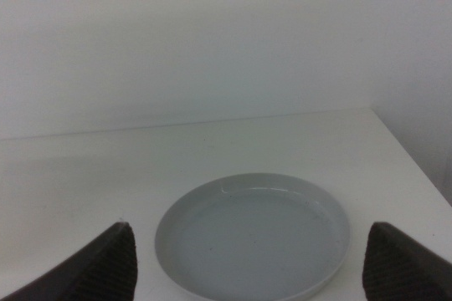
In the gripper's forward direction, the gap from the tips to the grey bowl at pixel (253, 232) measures 227 mm.
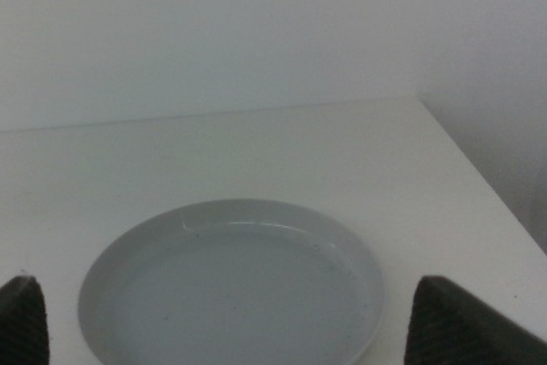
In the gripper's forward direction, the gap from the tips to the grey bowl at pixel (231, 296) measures 225 mm.
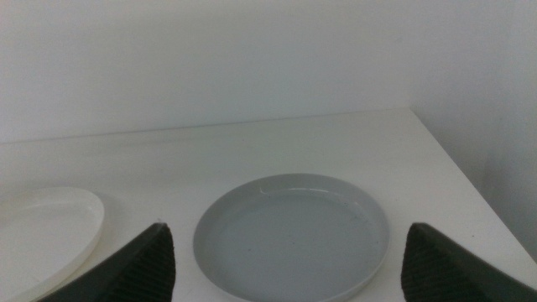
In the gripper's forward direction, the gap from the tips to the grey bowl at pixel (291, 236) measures 223 mm.
